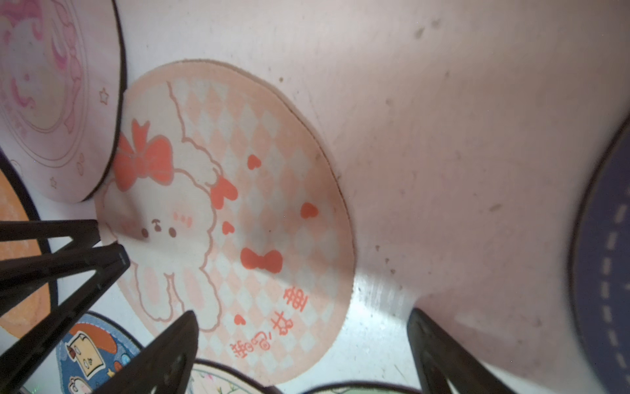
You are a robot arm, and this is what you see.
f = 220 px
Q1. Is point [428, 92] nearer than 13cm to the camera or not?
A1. yes

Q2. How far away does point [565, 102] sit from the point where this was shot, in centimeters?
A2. Its depth is about 7.0cm.

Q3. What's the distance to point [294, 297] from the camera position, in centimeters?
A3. 11.8cm, roughly.

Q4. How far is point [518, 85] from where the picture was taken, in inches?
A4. It's roughly 2.9in from the lens.

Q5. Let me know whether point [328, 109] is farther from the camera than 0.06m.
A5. yes

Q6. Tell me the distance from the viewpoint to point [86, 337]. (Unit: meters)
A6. 0.202m, roughly.

